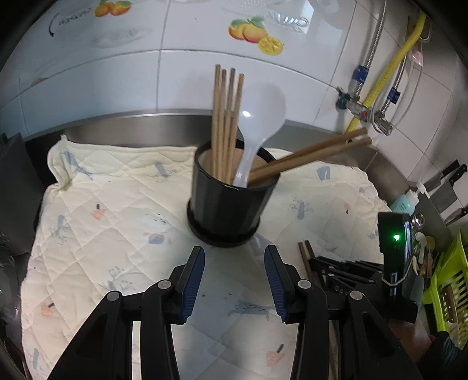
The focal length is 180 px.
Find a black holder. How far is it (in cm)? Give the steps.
Position in the image: (223, 214)
Endpoints: (192, 185), (260, 214)
Span in pixels = sqrt((260 - 192)**2 + (214 - 185)**2) = 74 px
True span ~ 9.1 cm
Depth = focal length * true span / span in pixels = 180 * 9.1 / 74 = 22.1 cm
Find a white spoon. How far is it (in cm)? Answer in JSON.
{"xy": [262, 115], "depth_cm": 22.3}
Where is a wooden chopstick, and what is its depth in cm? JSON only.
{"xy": [273, 168], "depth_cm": 20.3}
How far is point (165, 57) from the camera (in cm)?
19.6
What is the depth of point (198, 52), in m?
0.205
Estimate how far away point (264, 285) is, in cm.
22.1
